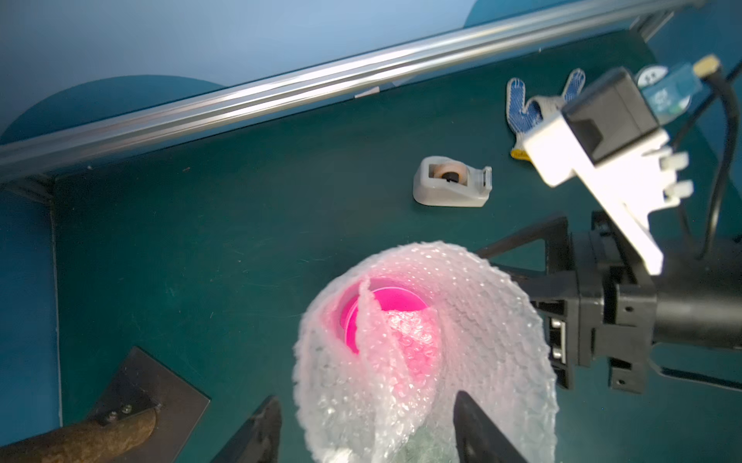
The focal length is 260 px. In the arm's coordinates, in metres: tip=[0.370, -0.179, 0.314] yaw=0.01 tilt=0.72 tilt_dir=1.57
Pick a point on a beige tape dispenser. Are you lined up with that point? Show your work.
Beige tape dispenser: pixel (451, 182)
Going straight down, the gripper lands at: (366, 325)
Gap right in the image ≈ 0.128 m
Gap up in the image ≈ 0.193 m
Image right, in the arm's axes = (cos(yaw), sin(yaw)) = (cos(0.01), sin(0.01)) = (1.000, 0.010)
Image up, in the arm's axes = (-sin(yaw), cos(yaw)) = (-0.010, 1.000)
Move = gap right × image right + gap up × image up = 0.128 × (1.000, 0.010) + 0.193 × (-0.010, 1.000) = (0.126, 0.194) m
Goal = tip + move = (0.370, -0.179) + (0.126, 0.194) = (0.496, 0.015) m
Distance to move = √(0.126² + 0.194²) = 0.231 m
Lined up (within 0.02 m)? 0.231 ≥ 0.02, so no
